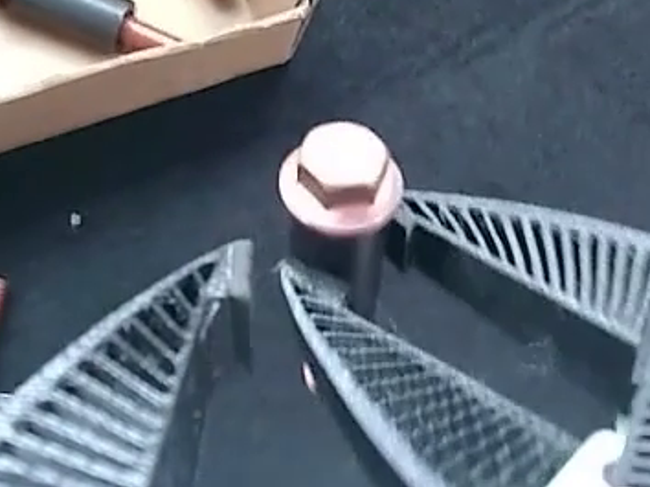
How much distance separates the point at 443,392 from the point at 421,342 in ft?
0.461

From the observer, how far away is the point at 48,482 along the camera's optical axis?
88 millimetres

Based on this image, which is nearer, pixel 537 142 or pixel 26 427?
pixel 26 427

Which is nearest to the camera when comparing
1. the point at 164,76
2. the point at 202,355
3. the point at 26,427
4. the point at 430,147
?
the point at 26,427

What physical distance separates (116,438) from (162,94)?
0.521 ft

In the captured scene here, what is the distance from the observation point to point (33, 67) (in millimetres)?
237

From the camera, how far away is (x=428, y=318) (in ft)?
0.834

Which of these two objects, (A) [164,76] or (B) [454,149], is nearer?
(A) [164,76]

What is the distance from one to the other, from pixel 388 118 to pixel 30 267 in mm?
116

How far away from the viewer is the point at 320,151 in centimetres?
11.6

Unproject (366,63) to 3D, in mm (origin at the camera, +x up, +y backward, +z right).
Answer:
(58, -266, 13)

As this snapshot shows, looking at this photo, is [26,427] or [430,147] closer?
[26,427]

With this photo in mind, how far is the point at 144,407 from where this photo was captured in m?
0.099

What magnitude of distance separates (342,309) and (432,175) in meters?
0.149

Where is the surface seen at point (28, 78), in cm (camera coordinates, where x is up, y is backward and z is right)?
(4.7, -23.6, -8.5)

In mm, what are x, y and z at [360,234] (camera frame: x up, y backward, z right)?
(1, -120, 5)

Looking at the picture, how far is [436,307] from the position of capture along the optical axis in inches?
10.05

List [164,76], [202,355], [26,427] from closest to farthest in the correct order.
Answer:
[26,427]
[202,355]
[164,76]

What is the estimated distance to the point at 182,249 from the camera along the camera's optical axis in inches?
9.60

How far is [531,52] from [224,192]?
0.116 metres

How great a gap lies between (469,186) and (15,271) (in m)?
0.138

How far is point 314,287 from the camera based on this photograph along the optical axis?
127mm

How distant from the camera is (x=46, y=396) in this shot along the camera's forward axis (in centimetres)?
9.6
